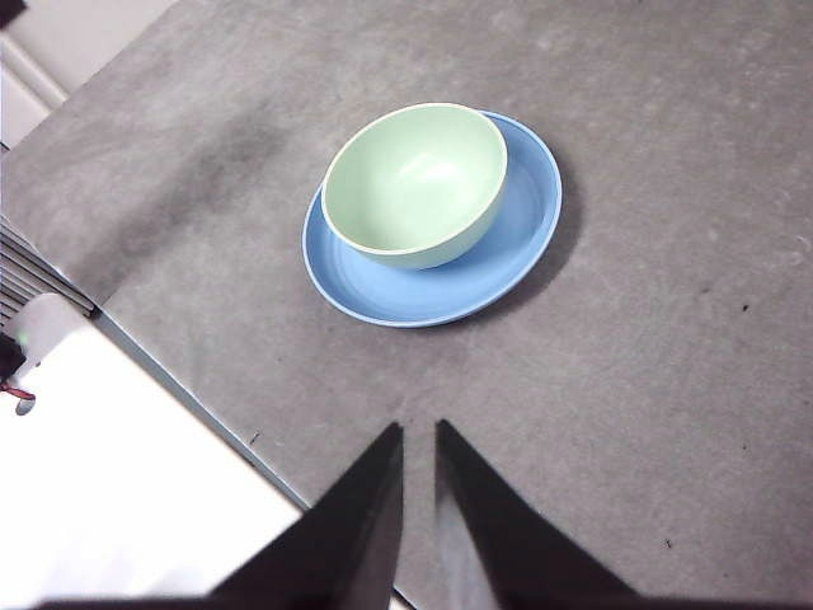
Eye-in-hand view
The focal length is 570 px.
Can you estimate how wide the pale green bowl actually is (centimetres)?
Answer:
about 12.9 centimeters
Could you estimate how far the pale green bowl is from the camera (centimetres)?
Answer:
about 45.3 centimeters
Let me check the distance from the pale green bowl at pixel <413, 184> to the blue plate at pixel <382, 295>. Report lengths in centimetres.
Answer:
about 9.7 centimeters
